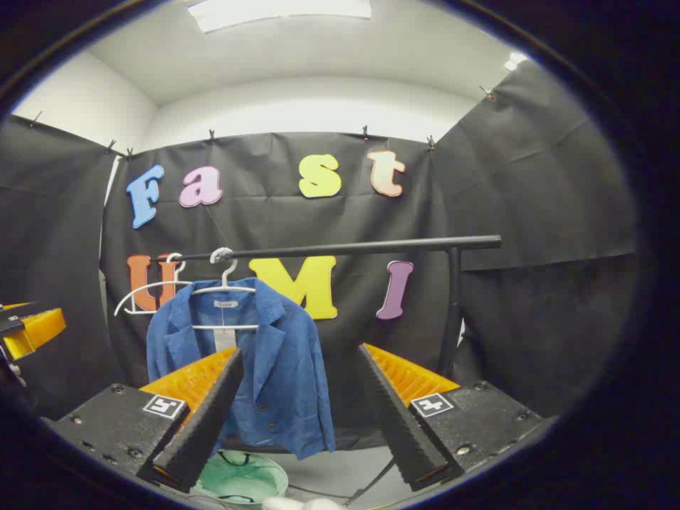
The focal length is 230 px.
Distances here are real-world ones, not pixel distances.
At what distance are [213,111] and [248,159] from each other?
734 millimetres

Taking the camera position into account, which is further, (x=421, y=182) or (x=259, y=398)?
(x=421, y=182)

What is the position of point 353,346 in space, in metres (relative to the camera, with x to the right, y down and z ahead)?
(0.069, 0.433, 0.887)

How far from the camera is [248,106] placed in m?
1.109

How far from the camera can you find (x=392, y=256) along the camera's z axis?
0.969 meters

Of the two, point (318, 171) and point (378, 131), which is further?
point (378, 131)

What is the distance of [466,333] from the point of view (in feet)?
3.024

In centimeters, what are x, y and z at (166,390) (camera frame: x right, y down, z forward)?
(-7.7, 7.3, 6.4)

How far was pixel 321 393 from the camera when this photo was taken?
0.436 metres

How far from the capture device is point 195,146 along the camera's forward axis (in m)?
0.888

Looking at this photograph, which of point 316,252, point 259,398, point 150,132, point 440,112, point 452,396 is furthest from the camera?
point 440,112

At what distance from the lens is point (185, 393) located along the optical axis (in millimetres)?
68

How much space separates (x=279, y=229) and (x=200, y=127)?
41.61 inches

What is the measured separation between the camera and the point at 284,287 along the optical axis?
2.802 feet

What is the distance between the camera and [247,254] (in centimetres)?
38.9

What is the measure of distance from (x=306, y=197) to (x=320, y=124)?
23.78 inches

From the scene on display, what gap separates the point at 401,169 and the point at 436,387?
117.3 centimetres

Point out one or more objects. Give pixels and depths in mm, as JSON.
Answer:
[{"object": "blue jacket", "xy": [261, 368], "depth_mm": 395}]
